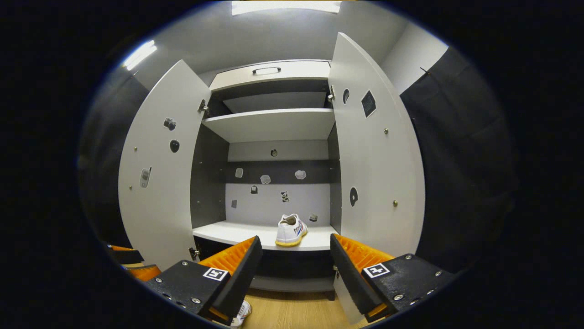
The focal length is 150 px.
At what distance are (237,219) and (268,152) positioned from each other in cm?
39.4

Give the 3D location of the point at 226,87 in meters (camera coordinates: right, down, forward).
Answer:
(-0.271, -0.375, 0.468)

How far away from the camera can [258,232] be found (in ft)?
1.551

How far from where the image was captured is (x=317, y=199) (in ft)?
2.054

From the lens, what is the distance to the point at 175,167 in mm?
321

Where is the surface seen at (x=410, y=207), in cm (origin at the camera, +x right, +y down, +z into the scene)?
(12.1, 4.5, 10.7)

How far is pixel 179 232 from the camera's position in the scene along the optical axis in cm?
28.4

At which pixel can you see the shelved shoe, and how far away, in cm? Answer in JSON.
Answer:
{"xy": [291, 230], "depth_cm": 35.4}

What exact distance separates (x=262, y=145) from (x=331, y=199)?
43.0cm

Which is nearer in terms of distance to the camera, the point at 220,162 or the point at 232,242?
the point at 232,242

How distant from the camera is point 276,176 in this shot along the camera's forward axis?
2.162ft

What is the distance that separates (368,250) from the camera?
94 mm

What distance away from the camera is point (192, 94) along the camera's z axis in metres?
0.348

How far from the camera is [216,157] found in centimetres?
57.9

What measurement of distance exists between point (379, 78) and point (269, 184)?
0.606m

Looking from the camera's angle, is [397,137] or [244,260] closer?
[244,260]

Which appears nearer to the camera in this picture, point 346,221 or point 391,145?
point 391,145

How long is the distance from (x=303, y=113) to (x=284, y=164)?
29.4cm
